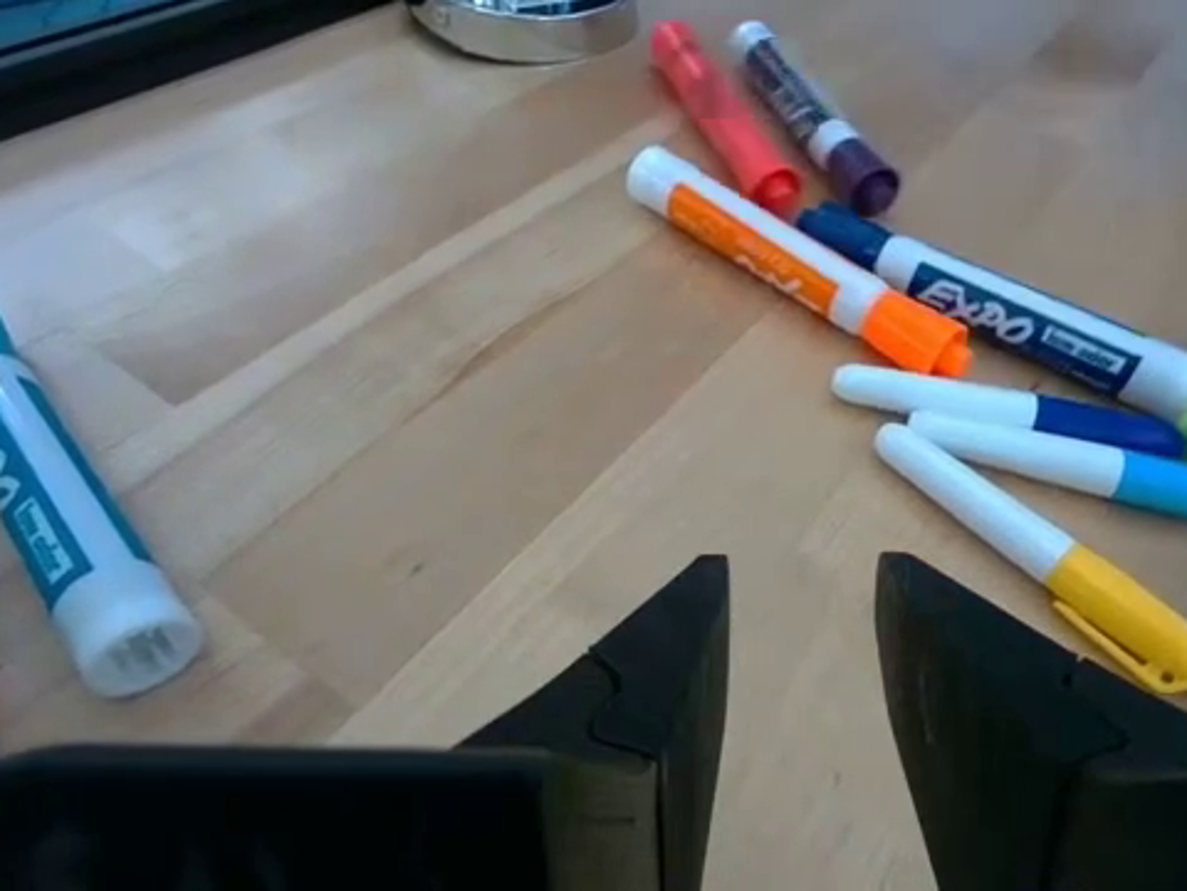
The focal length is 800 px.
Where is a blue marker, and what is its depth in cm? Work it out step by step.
Position in the image: (879, 387)
Endpoints: (835, 381), (1184, 438)
Apparent size = sqrt((1184 - 835)^2 + (438 - 381)^2) = 354 px
Actual size ≈ 9.3 cm
Depth = focal length * actual size / apparent size = 800 * 9.3 / 354 = 21.0 cm
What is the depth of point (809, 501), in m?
0.20
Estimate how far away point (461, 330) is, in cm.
22.8
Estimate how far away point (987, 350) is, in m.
0.24
